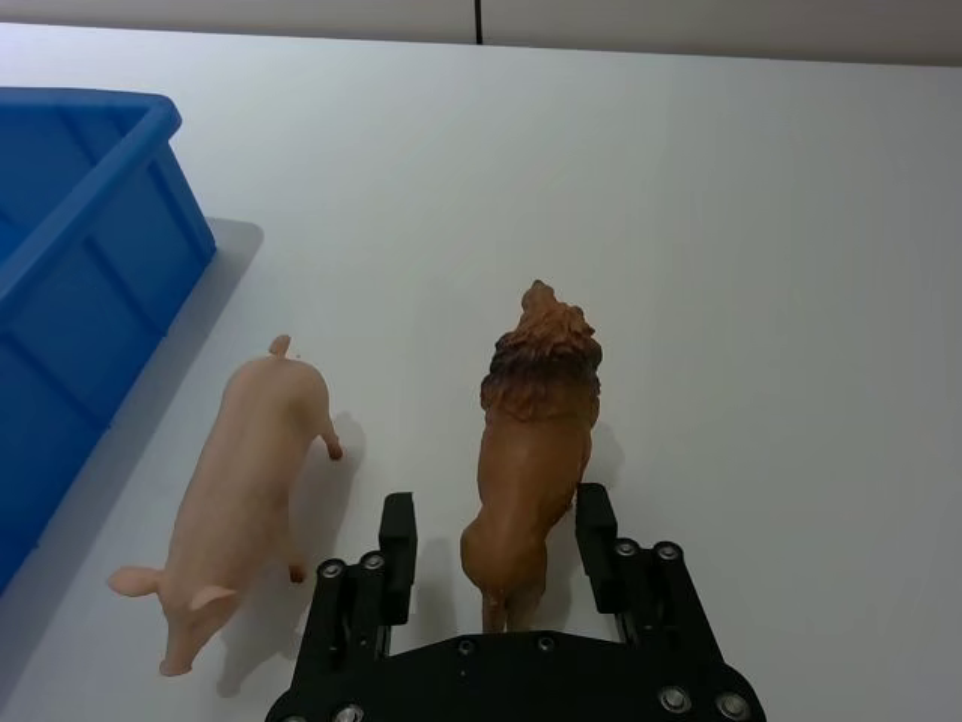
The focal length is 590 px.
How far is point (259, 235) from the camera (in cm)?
29.6
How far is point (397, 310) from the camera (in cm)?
26.1
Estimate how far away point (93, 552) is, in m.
0.196
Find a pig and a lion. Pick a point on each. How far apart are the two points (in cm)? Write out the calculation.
Pig: pixel (241, 480), depth: about 16.0 cm
Lion: pixel (528, 452), depth: about 15.8 cm
Gap across the image: about 7.8 cm
Depth gap = 16.0 - 15.8 = 0.2 cm
Straight-line distance = sqrt(gap across the image^2 + depth gap^2) = sqrt(7.8^2 + 0.2^2) = 7.8 cm
